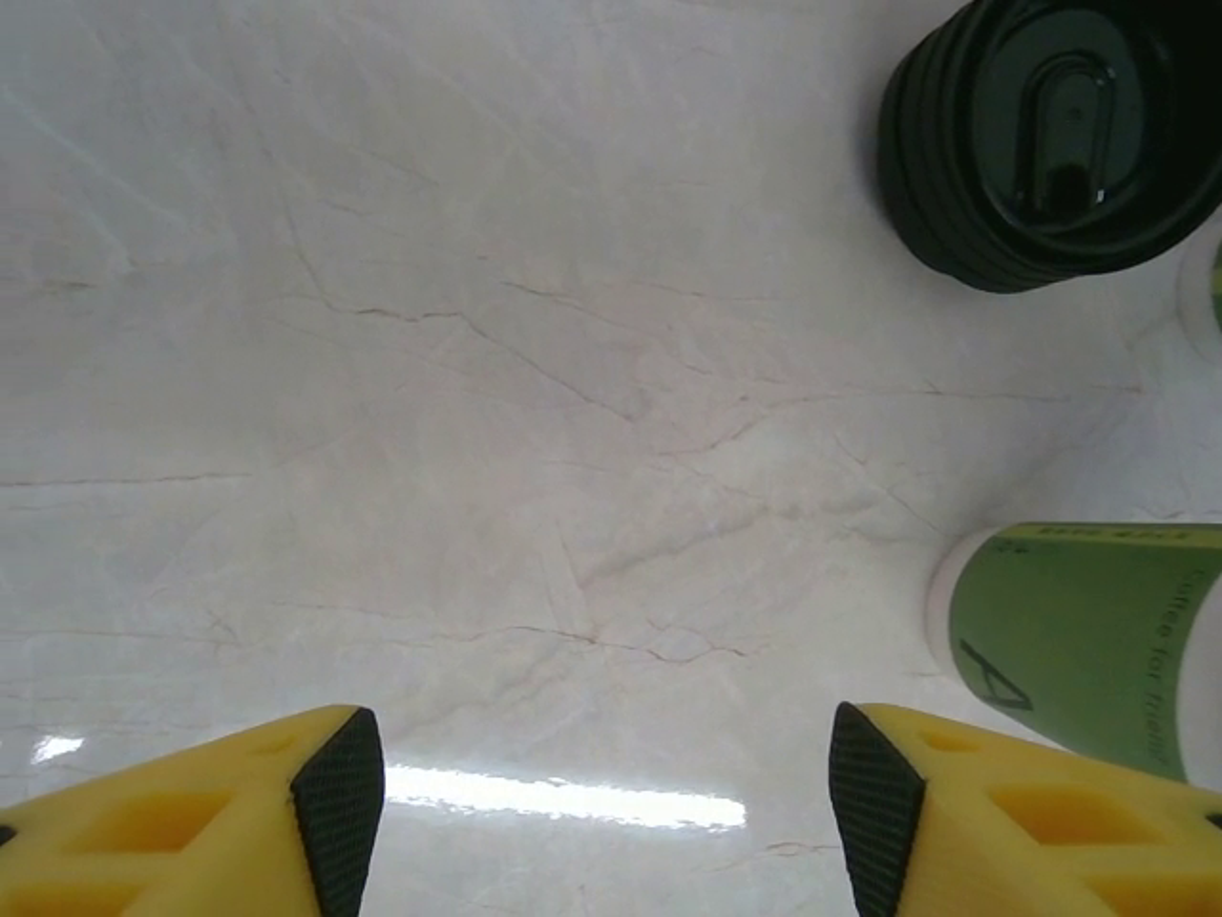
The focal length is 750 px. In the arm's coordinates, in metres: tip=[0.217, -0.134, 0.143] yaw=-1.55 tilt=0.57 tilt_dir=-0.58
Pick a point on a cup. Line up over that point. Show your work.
Cup: at (1083, 629)
Where the gripper would land: (451, 591)
Gap right in the image ≈ 0.156 m
Gap up in the image ≈ -0.010 m
Image right, in the arm's axes = (cos(yaw), sin(yaw)) = (cos(-1.55), sin(-1.55)) = (0.021, -1.000)
Image up, in the arm's axes = (-sin(yaw), cos(yaw)) = (1.000, 0.021)
Move = gap right × image right + gap up × image up = 0.156 × (0.021, -1.000) + (-0.010) × (1.000, 0.021) = (-0.007, -0.156) m
Goal = tip + move = (0.217, -0.134) + (-0.007, -0.156) = (0.210, -0.290) m
Distance to move = √((-0.007)² + (-0.156)²) = 0.156 m
Lined up already (within 0.02 m)? 0.156 ≥ 0.02, so no
